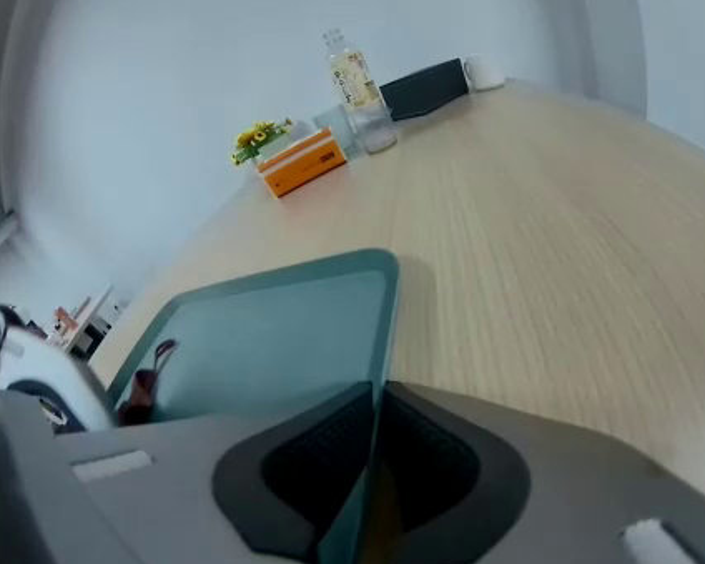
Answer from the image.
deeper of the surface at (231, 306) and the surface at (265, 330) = the surface at (231, 306)
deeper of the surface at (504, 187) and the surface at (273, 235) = the surface at (273, 235)
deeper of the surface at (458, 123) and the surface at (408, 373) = the surface at (458, 123)
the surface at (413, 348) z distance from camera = 12.9 centimeters
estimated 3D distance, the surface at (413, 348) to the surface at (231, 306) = 18.6 centimeters
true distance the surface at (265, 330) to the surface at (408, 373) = 11.2 centimeters
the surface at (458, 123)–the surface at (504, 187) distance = 26.3 centimeters
